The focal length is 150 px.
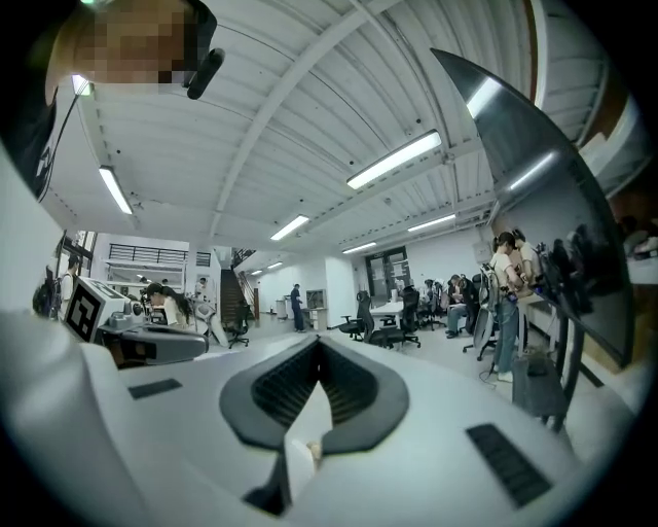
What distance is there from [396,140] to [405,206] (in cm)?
194.5

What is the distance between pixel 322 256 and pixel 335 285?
0.970 metres

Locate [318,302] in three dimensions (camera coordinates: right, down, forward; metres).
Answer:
(-0.127, 1.198, 4.728)

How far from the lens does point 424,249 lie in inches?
177.61

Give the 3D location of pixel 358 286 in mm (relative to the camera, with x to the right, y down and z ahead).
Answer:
(1199, 775, 5071)

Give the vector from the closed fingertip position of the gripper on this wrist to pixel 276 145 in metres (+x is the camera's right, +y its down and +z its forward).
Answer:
(-0.537, -1.441, 1.432)

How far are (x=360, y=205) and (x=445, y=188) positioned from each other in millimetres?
1878

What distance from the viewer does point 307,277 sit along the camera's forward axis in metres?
4.981

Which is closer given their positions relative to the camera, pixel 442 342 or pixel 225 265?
pixel 442 342

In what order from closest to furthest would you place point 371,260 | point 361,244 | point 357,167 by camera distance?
point 357,167 < point 361,244 < point 371,260

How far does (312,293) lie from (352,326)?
2275 mm

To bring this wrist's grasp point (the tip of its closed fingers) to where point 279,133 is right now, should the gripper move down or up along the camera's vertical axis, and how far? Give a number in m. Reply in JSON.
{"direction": "up", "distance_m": 1.480}

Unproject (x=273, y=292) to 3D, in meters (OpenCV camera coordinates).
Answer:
(-1.696, 1.034, 5.287)

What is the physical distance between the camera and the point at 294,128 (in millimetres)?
1342

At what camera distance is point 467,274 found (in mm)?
3606

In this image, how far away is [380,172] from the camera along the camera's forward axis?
160.6 cm

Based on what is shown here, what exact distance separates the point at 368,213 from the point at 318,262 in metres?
2.138

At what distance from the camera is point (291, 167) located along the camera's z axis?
1912 mm

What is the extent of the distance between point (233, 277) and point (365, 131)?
5.494 metres

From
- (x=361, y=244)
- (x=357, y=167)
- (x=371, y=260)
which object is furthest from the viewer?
(x=371, y=260)

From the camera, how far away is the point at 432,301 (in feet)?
10.178

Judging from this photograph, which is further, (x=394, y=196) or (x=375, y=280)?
(x=375, y=280)

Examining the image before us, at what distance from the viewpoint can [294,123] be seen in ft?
4.209

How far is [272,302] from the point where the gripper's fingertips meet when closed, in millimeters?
5543

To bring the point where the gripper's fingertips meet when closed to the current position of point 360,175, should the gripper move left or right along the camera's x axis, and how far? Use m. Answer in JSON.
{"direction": "right", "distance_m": 0.456}

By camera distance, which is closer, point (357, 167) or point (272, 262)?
point (357, 167)

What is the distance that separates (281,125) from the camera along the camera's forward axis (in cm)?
128.2
